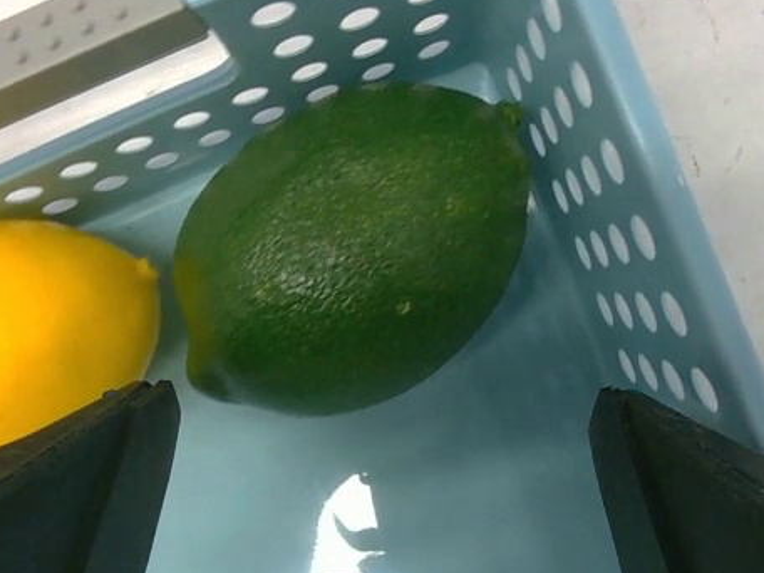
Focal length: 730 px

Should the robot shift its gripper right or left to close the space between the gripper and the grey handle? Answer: left
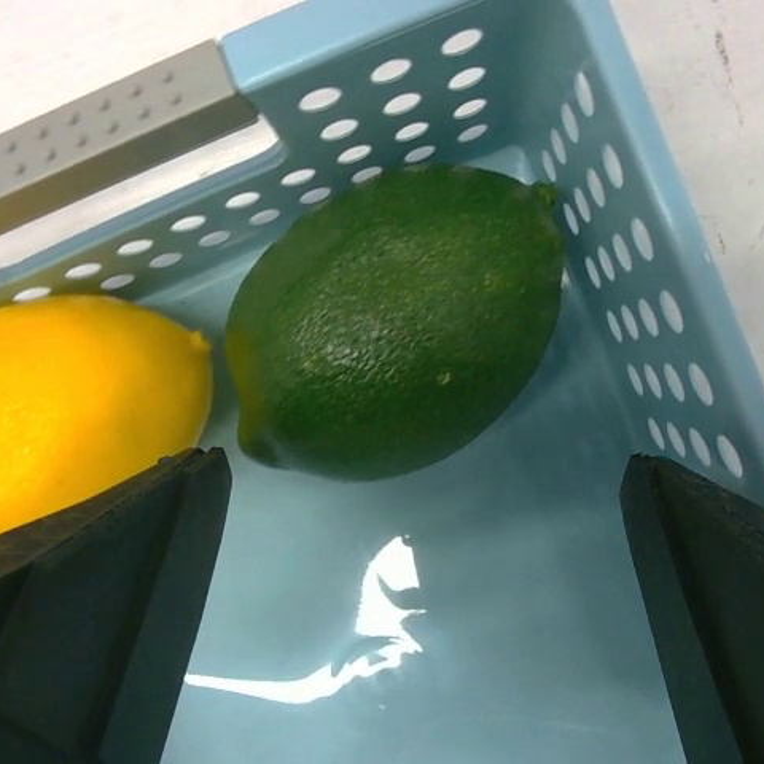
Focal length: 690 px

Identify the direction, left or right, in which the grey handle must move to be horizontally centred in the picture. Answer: right
